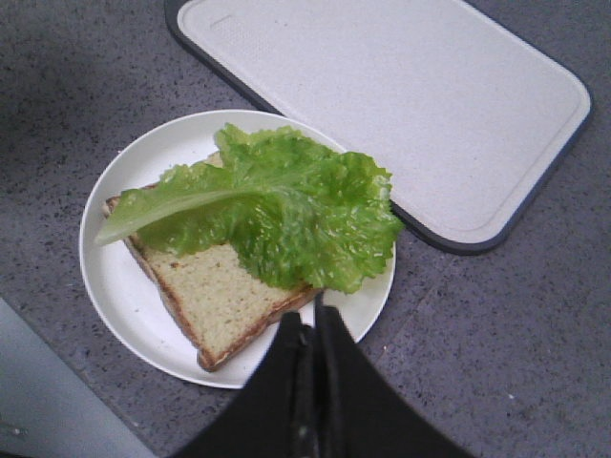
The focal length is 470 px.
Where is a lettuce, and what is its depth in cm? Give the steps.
Position in the image: (300, 207)
Edges: (160, 177), (396, 234)
Span in pixels = sqrt((396 - 160)^2 + (234 - 177)^2) = 243 px
Physical span: about 14.1 cm
Depth = focal length * physical span / span in pixels = 470 * 14.1 / 243 = 27.3 cm
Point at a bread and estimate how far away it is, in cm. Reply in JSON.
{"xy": [221, 307], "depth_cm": 25.3}
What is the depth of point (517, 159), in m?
0.37
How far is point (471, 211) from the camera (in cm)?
33.7
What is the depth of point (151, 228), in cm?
26.2
